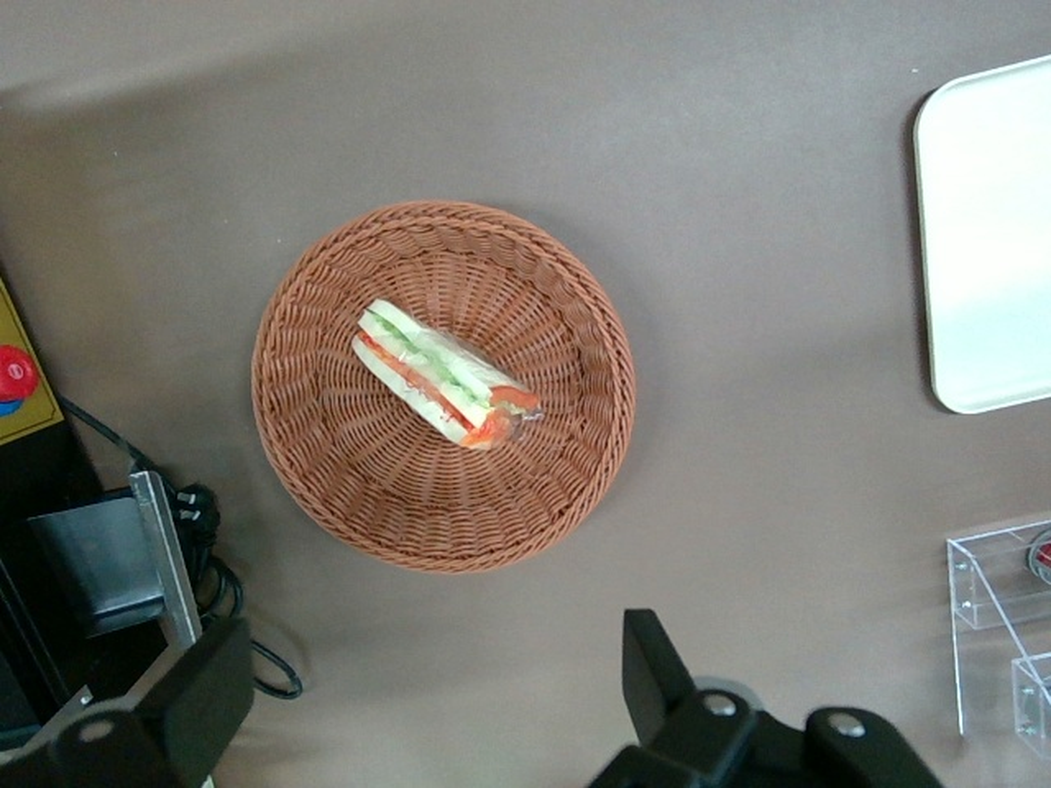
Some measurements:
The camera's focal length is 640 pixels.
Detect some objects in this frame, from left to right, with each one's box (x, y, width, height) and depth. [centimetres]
- red emergency stop button: [0, 345, 39, 57]; 48.8 cm
- brown wicker basket: [253, 202, 383, 371]; 54.7 cm
- wrapped sandwich: [351, 299, 189, 151]; 41.5 cm
- white tray: [915, 56, 136, 358]; 48.8 cm
- clear acrylic box: [948, 514, 103, 246]; 58.8 cm

